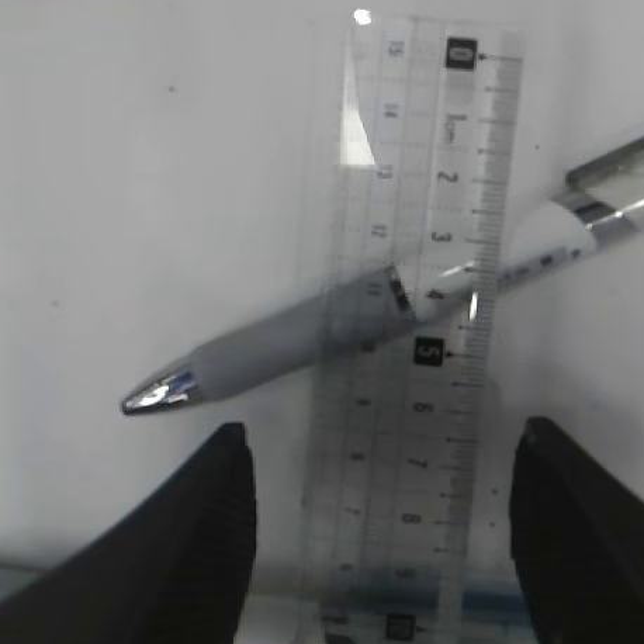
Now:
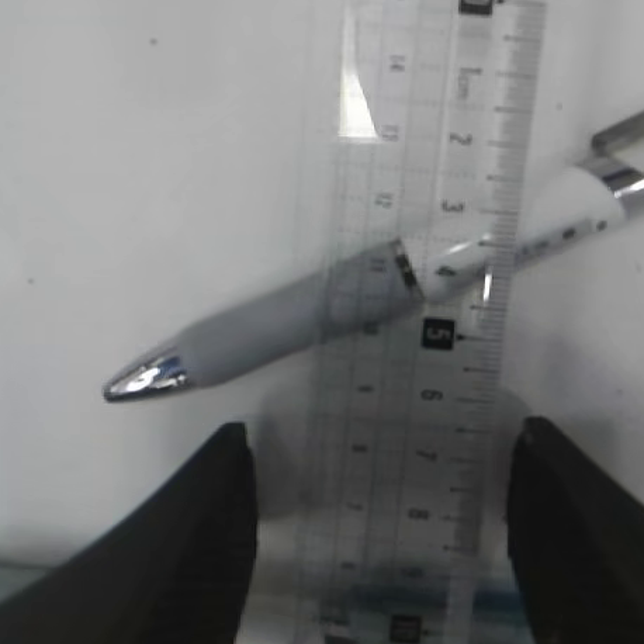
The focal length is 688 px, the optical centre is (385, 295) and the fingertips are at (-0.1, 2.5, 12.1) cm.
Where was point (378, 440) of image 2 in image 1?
[374, 449]
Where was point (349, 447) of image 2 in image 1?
[347, 456]
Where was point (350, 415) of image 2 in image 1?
[349, 426]
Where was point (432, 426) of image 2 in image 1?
[423, 436]
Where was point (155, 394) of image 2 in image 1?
[167, 408]
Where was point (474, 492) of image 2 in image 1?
[463, 498]
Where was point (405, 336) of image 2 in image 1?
[399, 354]
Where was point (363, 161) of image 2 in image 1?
[360, 195]
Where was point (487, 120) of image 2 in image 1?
[471, 160]
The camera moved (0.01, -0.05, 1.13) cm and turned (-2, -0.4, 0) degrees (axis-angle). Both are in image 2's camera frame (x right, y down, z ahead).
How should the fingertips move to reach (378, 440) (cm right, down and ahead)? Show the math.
Same point in image 1: (374, 449)
Lens distortion: small
Without the rotation = (374, 449) rotated by (2, 0.4, 0) degrees = (379, 424)
Disparity in y = 424 − 440 = -16 px
Pixels from centre = 424 − 295 = 129 px
Depth = (focal length × move down − pixels from centre × move ahead) / disparity = (688 × (-0.05) − 129 × 1.13) / (-16) = (-34.4 − 145.77) / (-16) = -180.17 / (-16) = 11.3 cm
Right of the camera = (x − centre x) × depth / focal length = (378 − 385) × 11.3 / 688 = -0.1 cm
Down from the camera = (y − centre y) × depth / focal length = (440 − 295) × 11.3 / 688 = 2.4 cm
From the fingertips = (right, down, depth) − fingertips = (-0.1, 2.4, 11.3) − (-0.1, 2.5, 12.1) = (0.0, -0.1, -0.8) cm
If I closed now, would that point be between the fingertips? yes
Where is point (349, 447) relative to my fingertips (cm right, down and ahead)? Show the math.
Same point in image 1: (347, 456)
Lens distortion: small
Without the rotation = (347, 456) rotated by (2, 0.4, 0) degrees = (352, 431)
Disparity in y = 431 − 447 = -16 px
Pixels from centre = 431 − 295 = 136 px
Depth = (focal length × move down − pixels from centre × move ahead) / disparity = (688 × (-0.05) − 136 × 1.13) / (-16) = (-34.4 − 153.68) / (-16) = -188.08 / (-16) = 11.8 cm
Right of the camera = (x − centre x) × depth / focal length = (349 − 385) × 11.8 / 688 = -0.6 cm
Down from the camera = (y − centre y) × depth / focal length = (447 − 295) × 11.8 / 688 = 2.6 cm
From the fingertips = (right, down, depth) − fingertips = (-0.6, 2.6, 11.8) − (-0.1, 2.5, 12.1) = (-0.5, 0.1, -0.3) cm
If I closed now, would that point be between the fingertips? yes
